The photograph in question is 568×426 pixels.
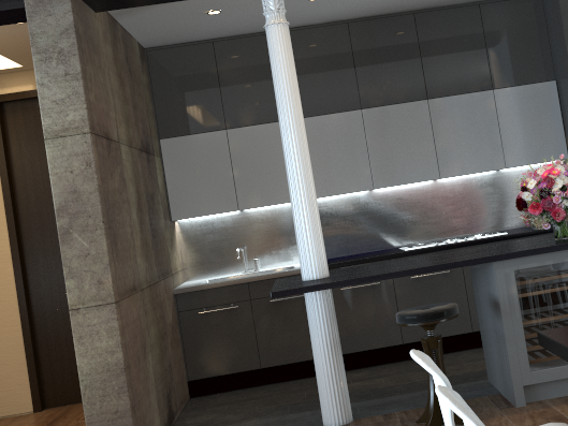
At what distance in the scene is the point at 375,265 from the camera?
6.48m

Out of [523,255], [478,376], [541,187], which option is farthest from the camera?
[478,376]

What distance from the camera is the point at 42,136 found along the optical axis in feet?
28.8

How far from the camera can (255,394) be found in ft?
25.3

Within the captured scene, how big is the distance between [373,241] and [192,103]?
2053mm

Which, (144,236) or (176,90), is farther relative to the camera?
(176,90)

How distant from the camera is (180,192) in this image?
331 inches

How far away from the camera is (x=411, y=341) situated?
7.96 metres

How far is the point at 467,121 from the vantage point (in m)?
8.35

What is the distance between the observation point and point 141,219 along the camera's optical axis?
6.99 metres

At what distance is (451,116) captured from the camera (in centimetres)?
836

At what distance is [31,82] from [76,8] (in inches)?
118

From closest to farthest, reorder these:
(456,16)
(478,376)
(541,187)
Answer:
(541,187) → (478,376) → (456,16)

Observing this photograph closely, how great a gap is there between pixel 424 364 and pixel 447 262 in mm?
2591

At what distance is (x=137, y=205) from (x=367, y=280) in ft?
6.65

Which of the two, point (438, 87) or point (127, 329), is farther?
point (438, 87)

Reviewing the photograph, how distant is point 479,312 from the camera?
6548 millimetres

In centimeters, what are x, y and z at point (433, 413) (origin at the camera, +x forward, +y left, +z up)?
(558, -88, -117)

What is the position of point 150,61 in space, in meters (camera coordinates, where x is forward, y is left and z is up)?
(8.42, 1.15, 1.32)

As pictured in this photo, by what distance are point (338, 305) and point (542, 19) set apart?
3149mm

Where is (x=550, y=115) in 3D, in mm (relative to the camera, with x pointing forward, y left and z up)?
(8332, -2386, 874)

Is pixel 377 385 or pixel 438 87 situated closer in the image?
pixel 377 385

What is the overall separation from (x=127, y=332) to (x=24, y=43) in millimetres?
2822
